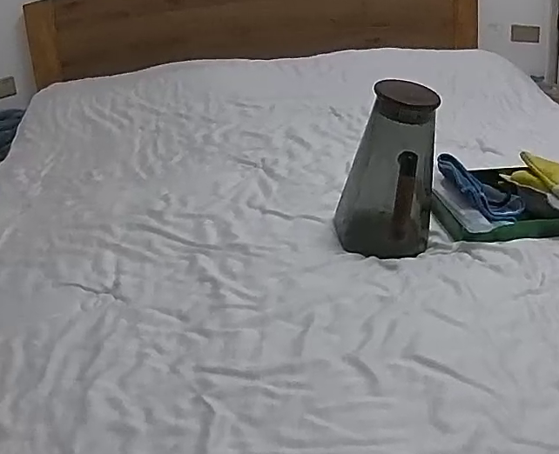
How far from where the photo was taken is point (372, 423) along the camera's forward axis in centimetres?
45.4

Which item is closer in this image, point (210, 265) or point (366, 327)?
point (366, 327)

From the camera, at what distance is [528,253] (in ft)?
2.336

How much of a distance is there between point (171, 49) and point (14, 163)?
922 millimetres

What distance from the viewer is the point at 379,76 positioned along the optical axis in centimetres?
168.5

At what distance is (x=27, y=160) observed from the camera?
1319 millimetres

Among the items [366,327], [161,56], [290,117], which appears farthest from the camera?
[161,56]

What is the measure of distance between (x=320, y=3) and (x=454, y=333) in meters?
1.798

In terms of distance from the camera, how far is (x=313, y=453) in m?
0.427

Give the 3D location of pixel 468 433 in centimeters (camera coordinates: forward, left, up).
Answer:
(43.1, -16.9, -18.0)

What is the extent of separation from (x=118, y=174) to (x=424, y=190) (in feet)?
2.288

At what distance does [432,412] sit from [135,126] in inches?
48.40

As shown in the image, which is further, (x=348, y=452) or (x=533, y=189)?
(x=533, y=189)

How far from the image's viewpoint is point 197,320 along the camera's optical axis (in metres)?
0.619

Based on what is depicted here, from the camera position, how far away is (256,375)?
1.730 feet

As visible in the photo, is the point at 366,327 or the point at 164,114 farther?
the point at 164,114

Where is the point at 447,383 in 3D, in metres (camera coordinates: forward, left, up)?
(0.492, -0.165, -0.151)

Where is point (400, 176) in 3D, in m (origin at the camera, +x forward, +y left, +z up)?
(0.681, -0.155, 0.067)

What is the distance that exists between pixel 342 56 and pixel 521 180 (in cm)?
107.5

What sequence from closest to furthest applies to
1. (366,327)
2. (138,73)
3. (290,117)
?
(366,327)
(290,117)
(138,73)

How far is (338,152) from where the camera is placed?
1149 millimetres

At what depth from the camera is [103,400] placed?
50.1cm

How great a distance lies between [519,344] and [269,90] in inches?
49.64
